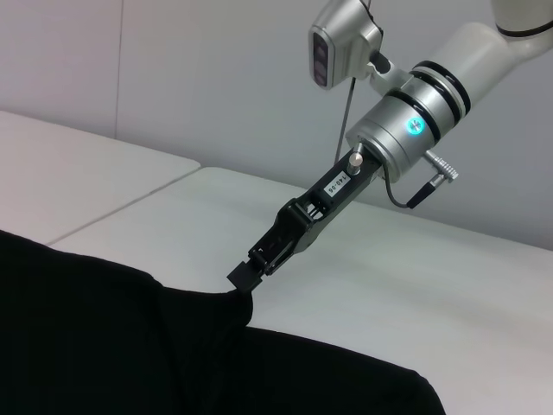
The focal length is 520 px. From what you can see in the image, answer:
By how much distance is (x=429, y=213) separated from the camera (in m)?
0.78

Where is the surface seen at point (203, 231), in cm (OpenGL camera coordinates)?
(-7.5, -2.4, -58.8)

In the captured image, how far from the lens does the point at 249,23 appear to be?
769mm

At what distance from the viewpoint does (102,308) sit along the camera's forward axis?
40.3 centimetres

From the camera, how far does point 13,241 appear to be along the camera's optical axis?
484mm

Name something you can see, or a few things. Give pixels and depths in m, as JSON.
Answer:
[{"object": "black shirt", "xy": [86, 337], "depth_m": 0.369}]

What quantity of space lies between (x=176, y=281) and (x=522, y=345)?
1.020 feet

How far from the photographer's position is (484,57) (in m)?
0.41

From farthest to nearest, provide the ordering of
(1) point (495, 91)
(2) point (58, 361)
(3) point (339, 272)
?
(1) point (495, 91) → (3) point (339, 272) → (2) point (58, 361)

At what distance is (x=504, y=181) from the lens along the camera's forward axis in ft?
2.41

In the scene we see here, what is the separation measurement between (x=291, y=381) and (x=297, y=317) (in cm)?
9.9

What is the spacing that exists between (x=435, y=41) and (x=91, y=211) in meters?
0.49

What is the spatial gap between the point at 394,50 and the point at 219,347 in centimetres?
51.6

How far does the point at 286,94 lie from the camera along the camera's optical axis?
78.4 centimetres

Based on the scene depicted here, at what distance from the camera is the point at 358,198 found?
0.80m

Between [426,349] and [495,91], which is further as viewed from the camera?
[495,91]

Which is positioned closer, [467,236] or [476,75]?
[476,75]

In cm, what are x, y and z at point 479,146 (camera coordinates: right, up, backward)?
(28.8, 8.8, -73.1)
